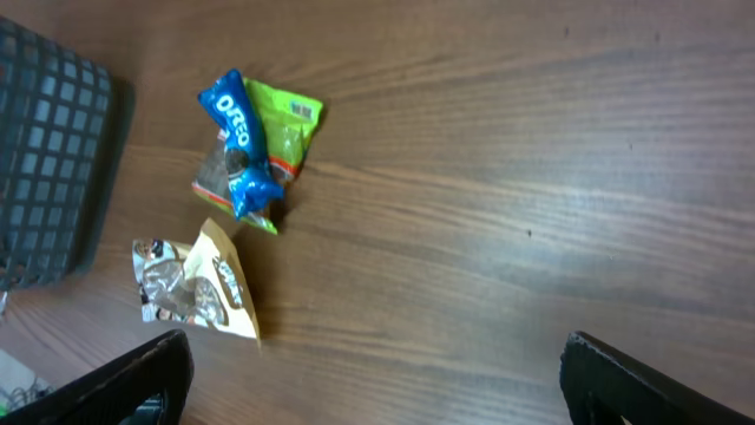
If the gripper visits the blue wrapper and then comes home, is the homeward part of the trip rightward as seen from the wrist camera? yes
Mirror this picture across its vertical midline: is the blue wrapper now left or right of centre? right
